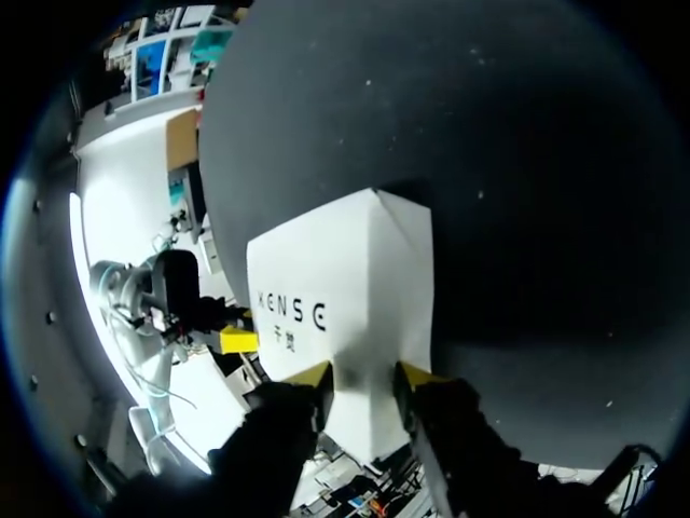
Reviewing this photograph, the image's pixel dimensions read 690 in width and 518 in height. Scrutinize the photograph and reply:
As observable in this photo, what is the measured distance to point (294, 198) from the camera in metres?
0.20

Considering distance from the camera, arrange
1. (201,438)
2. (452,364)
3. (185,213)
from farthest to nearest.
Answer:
(201,438)
(185,213)
(452,364)

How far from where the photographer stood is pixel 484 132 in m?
0.08

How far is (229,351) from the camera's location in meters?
0.20

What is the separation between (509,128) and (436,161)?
0.04 metres

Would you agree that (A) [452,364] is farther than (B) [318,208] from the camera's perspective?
Yes

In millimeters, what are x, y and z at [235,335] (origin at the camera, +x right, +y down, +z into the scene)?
(-126, 59, 198)

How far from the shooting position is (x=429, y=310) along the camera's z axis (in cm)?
11.4

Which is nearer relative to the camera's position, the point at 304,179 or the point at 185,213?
the point at 304,179

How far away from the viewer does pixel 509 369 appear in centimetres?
10.9

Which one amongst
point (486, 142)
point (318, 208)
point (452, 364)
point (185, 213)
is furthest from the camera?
point (185, 213)

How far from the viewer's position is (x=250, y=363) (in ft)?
4.89

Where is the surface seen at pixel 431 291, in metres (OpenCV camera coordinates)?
(0.038, 0.008, 0.115)

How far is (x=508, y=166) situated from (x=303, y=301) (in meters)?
0.13

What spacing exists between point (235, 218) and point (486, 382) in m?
0.45

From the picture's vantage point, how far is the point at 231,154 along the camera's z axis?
0.30 m

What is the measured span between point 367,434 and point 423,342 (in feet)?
0.19

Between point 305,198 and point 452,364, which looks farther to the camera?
point 305,198

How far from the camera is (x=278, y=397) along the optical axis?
68 mm

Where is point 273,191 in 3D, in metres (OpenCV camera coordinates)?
(-0.099, -0.097, 0.230)

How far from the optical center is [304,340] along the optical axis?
0.13 meters

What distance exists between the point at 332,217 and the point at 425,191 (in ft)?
0.17

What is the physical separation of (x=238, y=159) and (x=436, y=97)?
315mm
